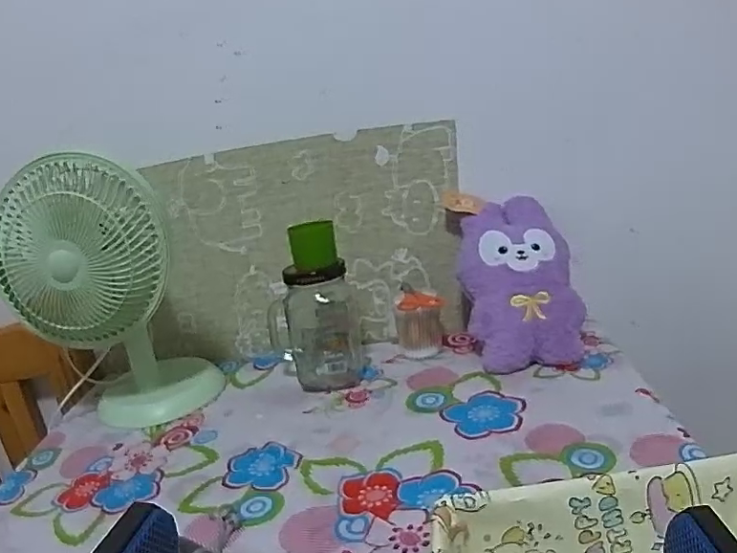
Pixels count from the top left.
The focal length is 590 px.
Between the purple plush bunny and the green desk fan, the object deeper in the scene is the purple plush bunny.
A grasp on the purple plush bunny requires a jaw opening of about 12.0 cm.
